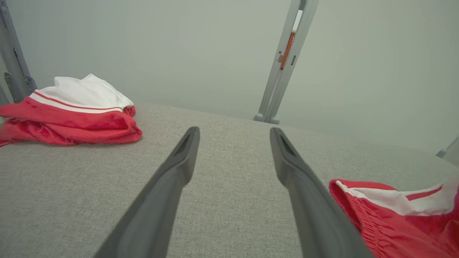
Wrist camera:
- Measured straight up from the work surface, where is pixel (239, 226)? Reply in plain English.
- Its height is 0.0 centimetres.
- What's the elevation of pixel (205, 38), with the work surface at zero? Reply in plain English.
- Its height is 12.2 centimetres.
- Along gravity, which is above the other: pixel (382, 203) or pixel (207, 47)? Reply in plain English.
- It's pixel (207, 47).
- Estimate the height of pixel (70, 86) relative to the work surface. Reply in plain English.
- Its height is 6.2 centimetres.
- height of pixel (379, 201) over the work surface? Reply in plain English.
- Its height is 2.7 centimetres.
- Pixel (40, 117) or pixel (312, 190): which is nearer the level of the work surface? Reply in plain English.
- It's pixel (40, 117).
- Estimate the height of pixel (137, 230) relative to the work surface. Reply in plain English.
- It's 15.1 centimetres up.
